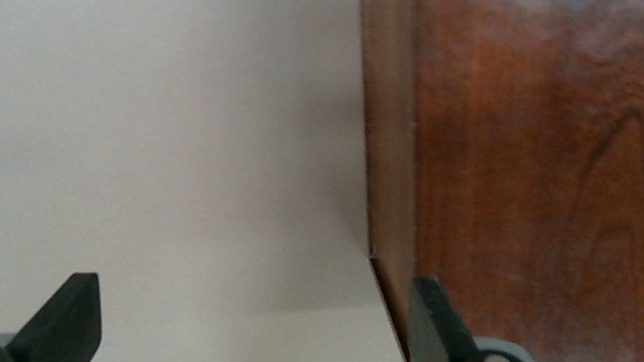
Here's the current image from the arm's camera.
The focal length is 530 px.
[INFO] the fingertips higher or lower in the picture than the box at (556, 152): Lower.
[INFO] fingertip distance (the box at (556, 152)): 29.8 centimeters.
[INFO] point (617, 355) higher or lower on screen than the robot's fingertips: Lower.
